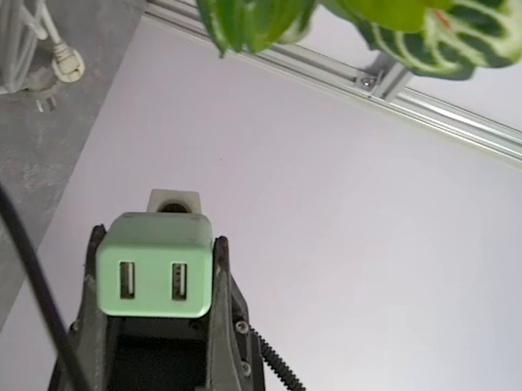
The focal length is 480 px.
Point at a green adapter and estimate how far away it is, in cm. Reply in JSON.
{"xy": [153, 263], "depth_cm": 15.7}
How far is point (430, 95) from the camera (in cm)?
72.5
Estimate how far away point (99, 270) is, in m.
0.159
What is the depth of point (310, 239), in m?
0.726
